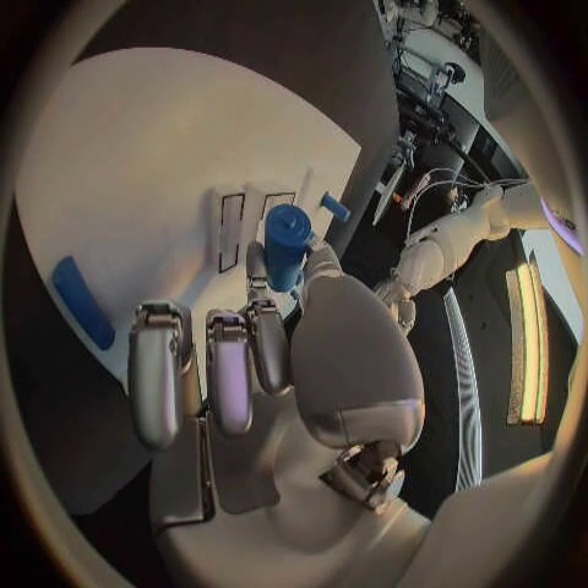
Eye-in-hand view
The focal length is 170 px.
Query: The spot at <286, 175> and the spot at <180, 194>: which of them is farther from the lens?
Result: The spot at <286, 175>
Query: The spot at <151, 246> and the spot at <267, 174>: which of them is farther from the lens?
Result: The spot at <267, 174>
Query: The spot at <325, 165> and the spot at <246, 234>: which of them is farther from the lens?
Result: The spot at <325, 165>
